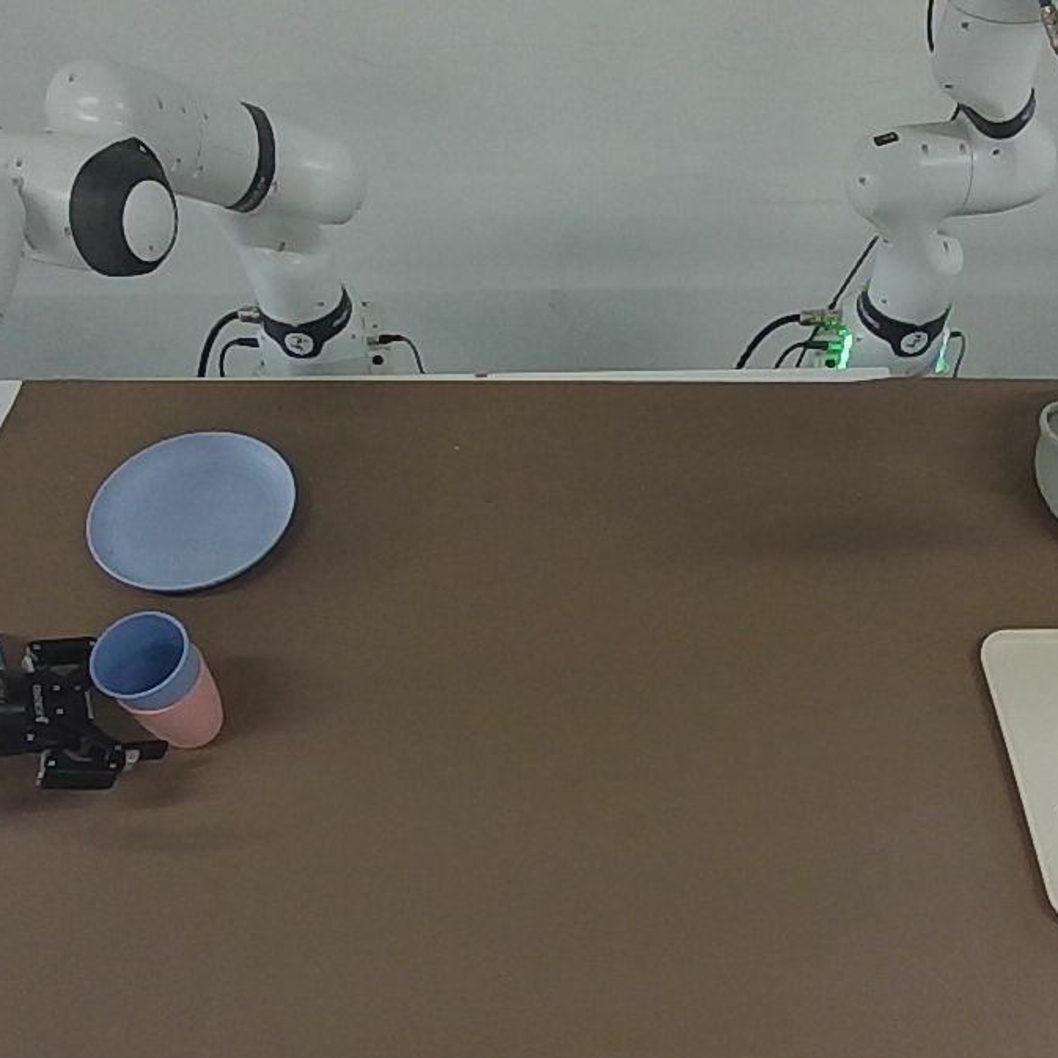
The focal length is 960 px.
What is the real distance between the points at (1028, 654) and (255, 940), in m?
0.801
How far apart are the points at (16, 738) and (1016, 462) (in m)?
1.085
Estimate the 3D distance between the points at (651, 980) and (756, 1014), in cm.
9.2
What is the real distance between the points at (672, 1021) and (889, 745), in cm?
33.8
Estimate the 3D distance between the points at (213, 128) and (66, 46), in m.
0.773
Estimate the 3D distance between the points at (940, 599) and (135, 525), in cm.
90.1
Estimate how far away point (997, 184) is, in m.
1.125
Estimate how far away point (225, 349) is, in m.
1.421
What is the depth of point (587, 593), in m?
1.058
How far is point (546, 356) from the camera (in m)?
2.033
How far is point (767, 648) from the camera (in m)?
1.020
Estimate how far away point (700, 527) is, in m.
1.112
